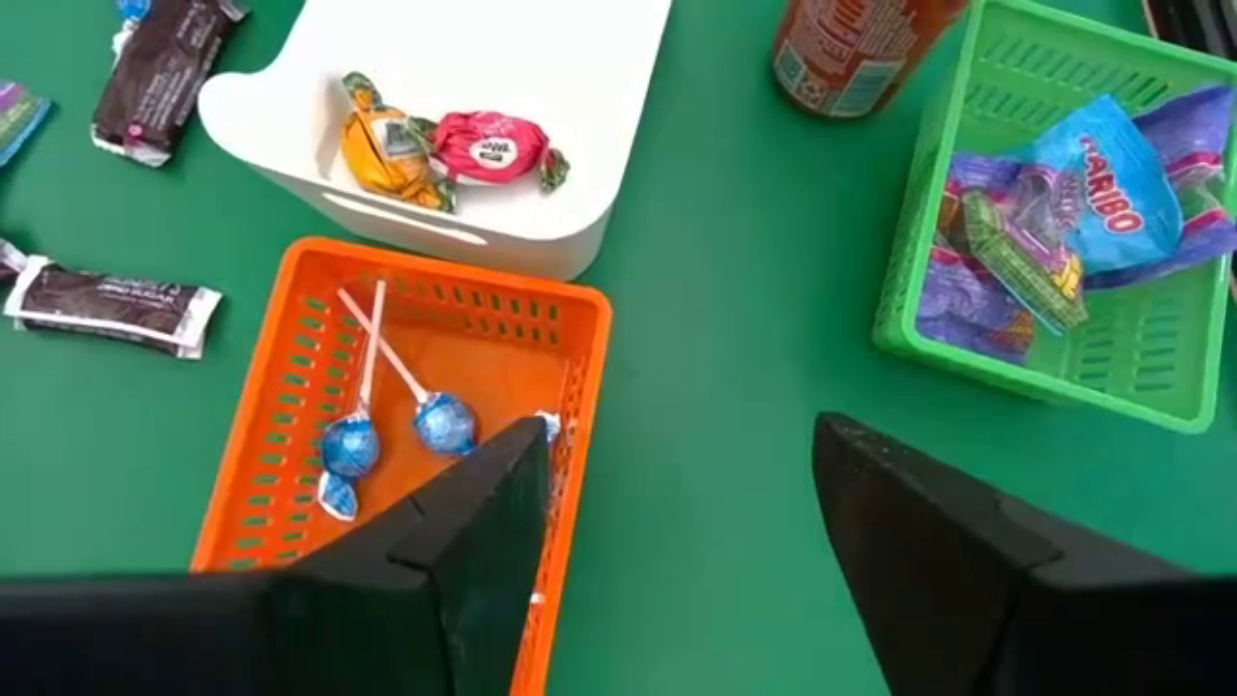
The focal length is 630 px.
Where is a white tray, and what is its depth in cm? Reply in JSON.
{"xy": [534, 58], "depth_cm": 28.9}
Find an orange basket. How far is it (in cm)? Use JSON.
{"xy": [495, 335], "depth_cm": 25.8}
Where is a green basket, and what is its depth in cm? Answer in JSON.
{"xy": [1046, 58], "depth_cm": 26.0}
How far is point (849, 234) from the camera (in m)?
0.287
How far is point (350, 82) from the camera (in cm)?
25.7
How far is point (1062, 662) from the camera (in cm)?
5.4
